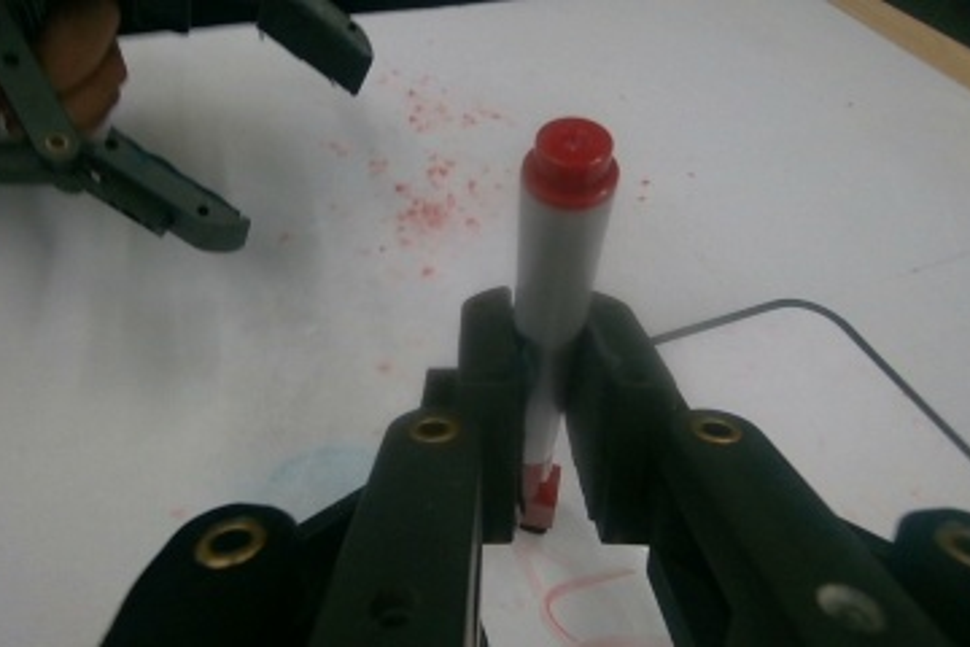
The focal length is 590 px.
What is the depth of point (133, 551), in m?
0.15
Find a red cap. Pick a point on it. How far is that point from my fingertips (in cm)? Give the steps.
Where the fingertips would meet: at (538, 357), depth ~ 11.2 cm
Red cap: at (569, 171), depth ~ 6.8 cm
Forward = object depth - fingertip depth = 6.8 - 11.2 = -4.4 cm
Right of the fingertips ~ 0.0 cm
Down from the fingertips ~ -2.4 cm
Total distance = sqrt(forward**2 + right**2 + down**2) = sqrt((-4.4)**2 + 0.0**2 + (-2.4)**2) = 5.0 cm
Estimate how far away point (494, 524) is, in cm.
8.0
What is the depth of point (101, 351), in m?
0.19
